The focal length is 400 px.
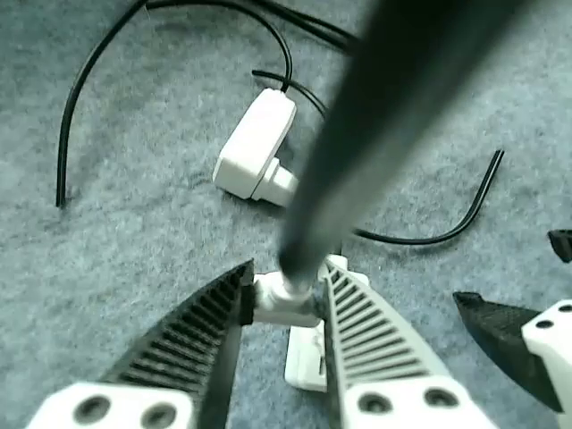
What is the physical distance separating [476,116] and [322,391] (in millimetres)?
183

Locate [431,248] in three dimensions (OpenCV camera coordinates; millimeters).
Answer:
(74, 17, 205)

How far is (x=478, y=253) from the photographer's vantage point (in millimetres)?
208

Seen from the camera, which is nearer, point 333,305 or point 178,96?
point 333,305

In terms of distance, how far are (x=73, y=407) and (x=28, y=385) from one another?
0.349ft

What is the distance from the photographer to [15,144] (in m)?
0.191

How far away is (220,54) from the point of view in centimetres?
23.3

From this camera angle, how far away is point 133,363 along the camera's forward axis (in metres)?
0.084

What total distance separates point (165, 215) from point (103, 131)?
0.184 feet

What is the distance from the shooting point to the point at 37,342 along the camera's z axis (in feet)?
0.517

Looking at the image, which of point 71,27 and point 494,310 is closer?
point 494,310

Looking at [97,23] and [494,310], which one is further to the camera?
[97,23]

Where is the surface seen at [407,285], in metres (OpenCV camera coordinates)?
(0.058, 0.034, 0.195)

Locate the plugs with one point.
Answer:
(256, 147)

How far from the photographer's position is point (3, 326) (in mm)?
158

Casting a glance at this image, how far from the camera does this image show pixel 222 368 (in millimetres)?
93

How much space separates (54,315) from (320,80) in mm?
180

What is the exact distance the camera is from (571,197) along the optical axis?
0.232 metres
